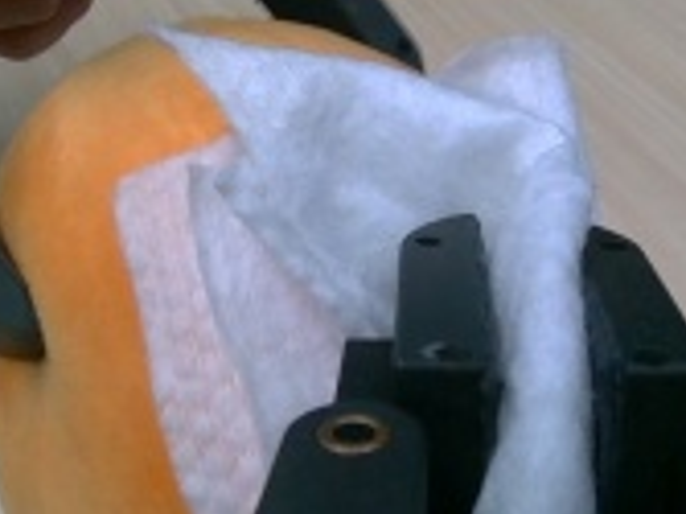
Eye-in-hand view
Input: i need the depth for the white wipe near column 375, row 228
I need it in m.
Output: Approximately 0.108 metres
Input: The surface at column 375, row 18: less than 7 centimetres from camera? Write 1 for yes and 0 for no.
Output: 0
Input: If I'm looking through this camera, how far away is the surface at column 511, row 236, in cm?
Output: Approximately 9.4 centimetres
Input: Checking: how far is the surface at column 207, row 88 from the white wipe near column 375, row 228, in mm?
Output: Approximately 34 millimetres
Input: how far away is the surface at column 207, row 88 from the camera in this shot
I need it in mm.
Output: Approximately 124 millimetres
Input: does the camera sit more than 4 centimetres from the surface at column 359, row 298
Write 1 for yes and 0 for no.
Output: 1
